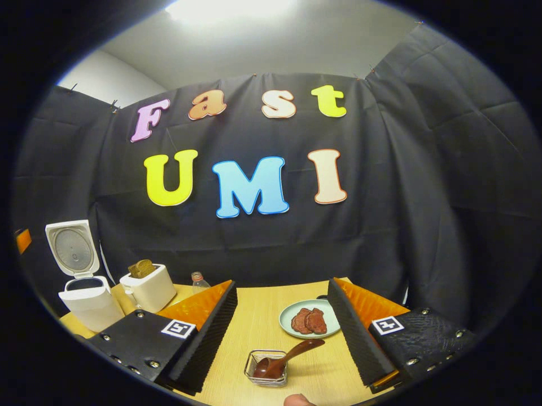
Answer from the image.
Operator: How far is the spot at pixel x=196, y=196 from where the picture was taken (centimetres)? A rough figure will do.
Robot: 86 centimetres
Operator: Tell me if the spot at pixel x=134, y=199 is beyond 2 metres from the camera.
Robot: no
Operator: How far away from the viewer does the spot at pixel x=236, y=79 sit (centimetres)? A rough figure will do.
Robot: 87 centimetres
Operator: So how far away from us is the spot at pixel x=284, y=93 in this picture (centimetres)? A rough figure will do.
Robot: 86 centimetres
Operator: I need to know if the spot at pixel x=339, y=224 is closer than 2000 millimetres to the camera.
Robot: yes
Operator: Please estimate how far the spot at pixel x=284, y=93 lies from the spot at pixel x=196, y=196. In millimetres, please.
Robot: 807 millimetres
